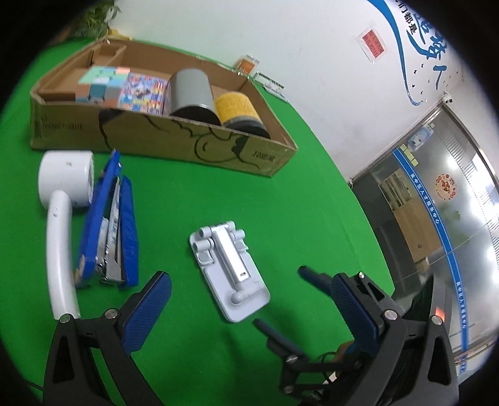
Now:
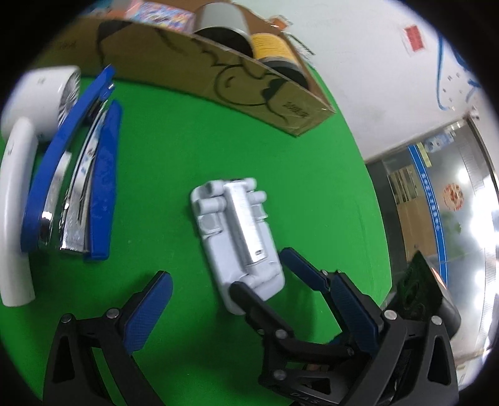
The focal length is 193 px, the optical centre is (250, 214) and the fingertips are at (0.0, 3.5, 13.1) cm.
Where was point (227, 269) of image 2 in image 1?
[221, 288]
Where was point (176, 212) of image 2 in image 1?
[180, 252]
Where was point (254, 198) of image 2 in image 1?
[235, 236]
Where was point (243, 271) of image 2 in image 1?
[233, 289]
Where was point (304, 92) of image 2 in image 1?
[266, 141]
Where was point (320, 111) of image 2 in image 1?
[284, 152]
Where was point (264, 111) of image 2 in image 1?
[237, 162]
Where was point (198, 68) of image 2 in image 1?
[180, 141]
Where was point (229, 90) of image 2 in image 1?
[206, 152]
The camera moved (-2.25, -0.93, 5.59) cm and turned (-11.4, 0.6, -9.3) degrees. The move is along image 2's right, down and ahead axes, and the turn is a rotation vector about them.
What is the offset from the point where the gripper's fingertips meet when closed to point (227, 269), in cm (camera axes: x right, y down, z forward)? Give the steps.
Match in image 1: (221, 288)
Lens distortion: too large to triangulate
Estimated depth ≈ 14.0 cm
Right of the camera = (x − centre x) × depth / focal length = (227 − 250) × 14.0 / 193 = -1.7 cm
Down from the camera = (y − centre y) × depth / focal length = (269 − 214) × 14.0 / 193 = 4.0 cm
From the fingertips = (right, down, depth) − fingertips = (-1.7, 4.0, 14.0) − (0.0, 3.5, 13.1) = (-1.7, 0.5, 0.9) cm
Is that point where the fingertips would close? maybe
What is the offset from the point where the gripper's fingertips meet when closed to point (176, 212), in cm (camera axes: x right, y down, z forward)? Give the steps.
Match in image 1: (180, 252)
Lens distortion: too large to triangulate
Estimated depth ≈ 13.7 cm
Right of the camera ≈ -5.6 cm
Down from the camera ≈ -0.1 cm
From the fingertips = (right, down, depth) − fingertips = (-5.6, -0.1, 13.7) − (0.0, 3.5, 13.1) = (-5.6, -3.6, 0.6) cm
Is that point where the fingertips would close? no
